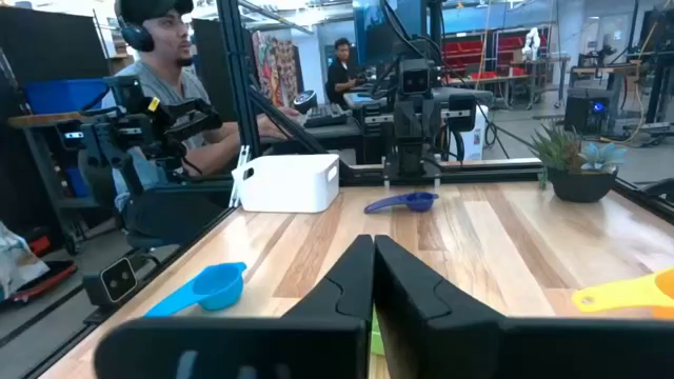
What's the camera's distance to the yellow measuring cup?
304 millimeters

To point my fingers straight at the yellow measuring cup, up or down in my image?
down

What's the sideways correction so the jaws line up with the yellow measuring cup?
right 265 millimeters

